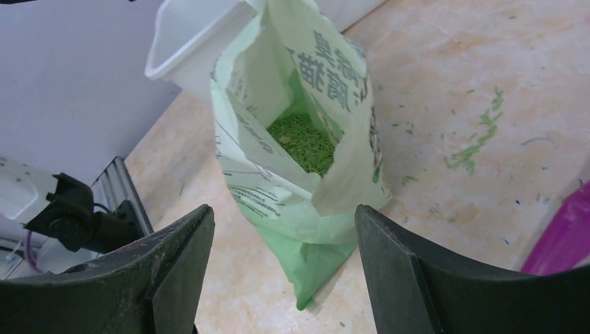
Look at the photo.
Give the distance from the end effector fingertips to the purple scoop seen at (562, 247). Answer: Approximately 17.8 cm.
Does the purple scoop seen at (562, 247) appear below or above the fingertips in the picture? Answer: Below.
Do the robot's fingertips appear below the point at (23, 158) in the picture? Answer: Yes.
